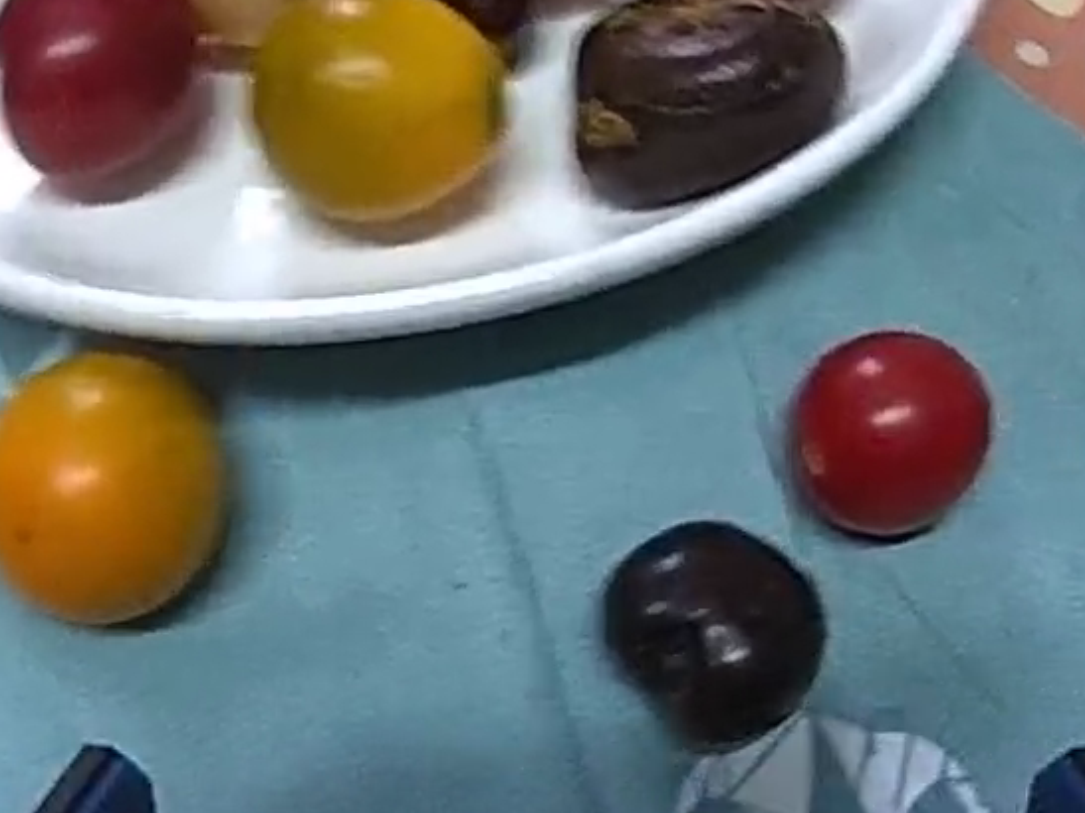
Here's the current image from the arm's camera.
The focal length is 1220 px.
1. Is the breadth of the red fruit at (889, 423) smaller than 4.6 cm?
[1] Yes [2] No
[1] Yes
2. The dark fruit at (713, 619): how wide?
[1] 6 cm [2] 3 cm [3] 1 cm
[2] 3 cm
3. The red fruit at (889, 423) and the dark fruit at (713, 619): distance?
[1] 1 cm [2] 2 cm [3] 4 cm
[3] 4 cm
